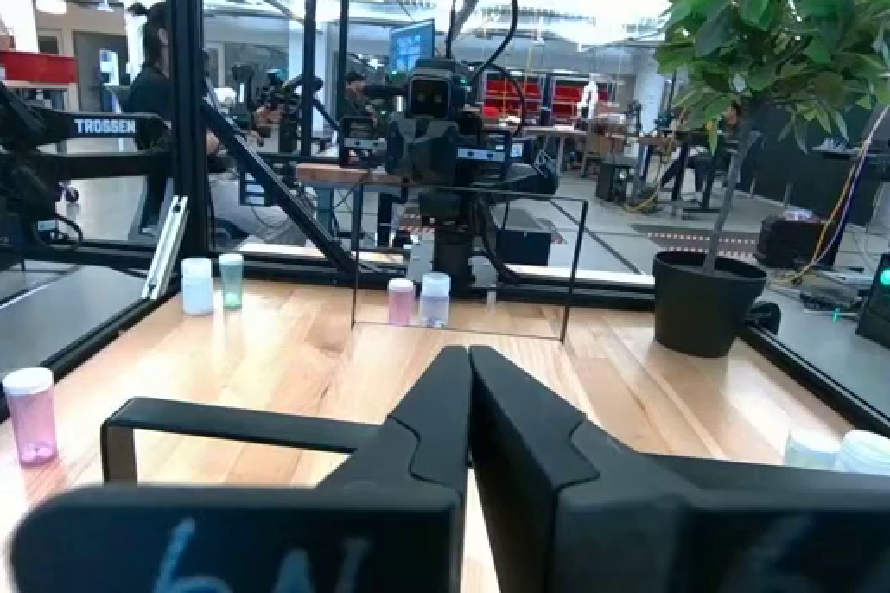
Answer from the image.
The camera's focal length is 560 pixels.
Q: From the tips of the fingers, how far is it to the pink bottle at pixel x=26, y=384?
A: 36.7 centimetres.
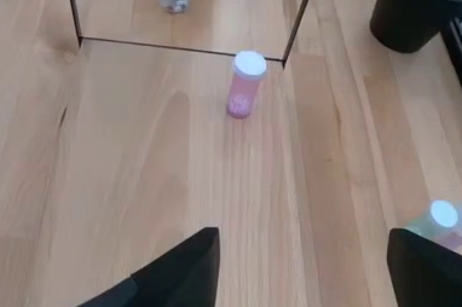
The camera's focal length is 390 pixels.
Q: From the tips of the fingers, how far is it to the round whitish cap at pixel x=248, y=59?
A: 24.2 centimetres.
